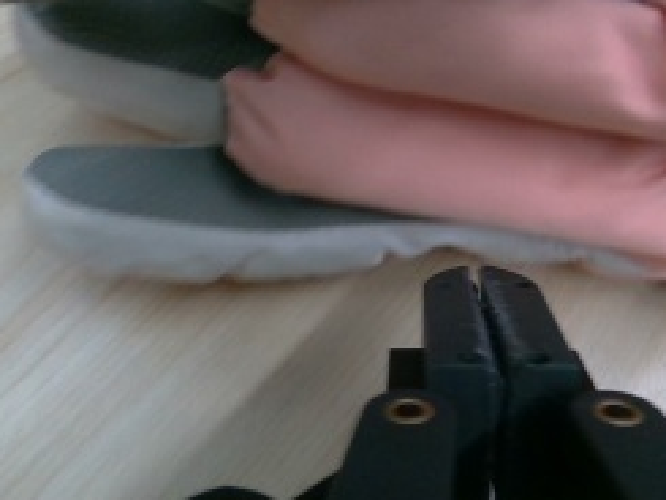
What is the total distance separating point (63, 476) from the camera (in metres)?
0.119

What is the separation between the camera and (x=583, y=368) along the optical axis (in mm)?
74

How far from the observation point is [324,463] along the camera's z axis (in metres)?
0.121

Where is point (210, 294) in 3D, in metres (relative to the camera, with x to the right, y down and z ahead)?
(-0.026, 0.010, 0.136)

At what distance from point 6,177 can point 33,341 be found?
0.040 m

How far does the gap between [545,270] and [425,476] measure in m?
0.096

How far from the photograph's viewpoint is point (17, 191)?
0.143 metres

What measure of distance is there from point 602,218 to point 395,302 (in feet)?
0.164

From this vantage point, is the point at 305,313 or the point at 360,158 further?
the point at 305,313

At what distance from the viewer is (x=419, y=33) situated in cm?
10.1

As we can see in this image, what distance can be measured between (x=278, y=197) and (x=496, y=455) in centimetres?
6.8

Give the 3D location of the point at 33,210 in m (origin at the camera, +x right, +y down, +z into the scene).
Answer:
(-0.052, -0.007, 0.113)

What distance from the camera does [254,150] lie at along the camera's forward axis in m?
0.117

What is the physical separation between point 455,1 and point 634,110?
3.7cm

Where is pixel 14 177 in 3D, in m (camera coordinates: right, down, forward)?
(-0.070, -0.016, 0.145)

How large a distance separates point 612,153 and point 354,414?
7.6 centimetres

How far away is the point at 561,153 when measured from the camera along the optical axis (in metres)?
0.112

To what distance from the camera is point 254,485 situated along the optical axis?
4.69 inches

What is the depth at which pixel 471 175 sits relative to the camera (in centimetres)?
11.2

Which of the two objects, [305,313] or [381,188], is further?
[305,313]
